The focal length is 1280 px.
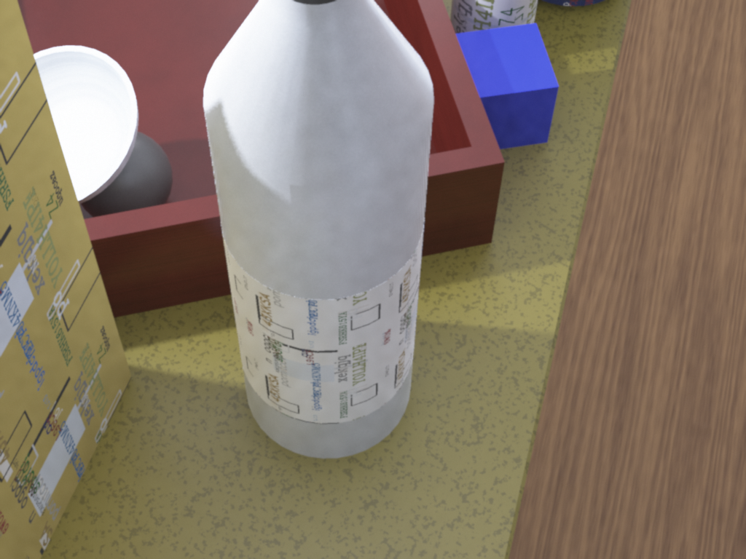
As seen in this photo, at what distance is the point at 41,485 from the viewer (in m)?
0.601

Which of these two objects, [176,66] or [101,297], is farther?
[176,66]

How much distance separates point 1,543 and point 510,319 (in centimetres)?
29.3

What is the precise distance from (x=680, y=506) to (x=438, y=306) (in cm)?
78.0

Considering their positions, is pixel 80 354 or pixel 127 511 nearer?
pixel 80 354

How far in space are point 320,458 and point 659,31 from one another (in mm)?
1274

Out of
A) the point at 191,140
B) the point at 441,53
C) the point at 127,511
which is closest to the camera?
the point at 127,511

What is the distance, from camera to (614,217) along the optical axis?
160.3 cm

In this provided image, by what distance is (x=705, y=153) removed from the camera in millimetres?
1661

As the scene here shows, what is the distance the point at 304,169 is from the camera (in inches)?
18.15

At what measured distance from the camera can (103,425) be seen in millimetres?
660

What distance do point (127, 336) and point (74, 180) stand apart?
0.293 ft

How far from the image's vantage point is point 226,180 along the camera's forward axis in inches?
19.27

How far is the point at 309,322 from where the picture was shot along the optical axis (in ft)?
1.789

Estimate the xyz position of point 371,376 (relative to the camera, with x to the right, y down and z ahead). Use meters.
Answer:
(-0.001, 0.045, 0.597)

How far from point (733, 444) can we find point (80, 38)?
0.923 metres

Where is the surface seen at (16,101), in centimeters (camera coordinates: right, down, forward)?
(-13.1, -6.6, 47.0)

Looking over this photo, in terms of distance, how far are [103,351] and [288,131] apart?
222 mm

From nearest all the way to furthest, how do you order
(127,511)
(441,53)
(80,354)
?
(80,354) → (127,511) → (441,53)

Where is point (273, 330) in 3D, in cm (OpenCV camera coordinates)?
(-4.4, 2.2, 56.1)

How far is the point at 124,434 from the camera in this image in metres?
0.665

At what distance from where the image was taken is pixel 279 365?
1.925 feet
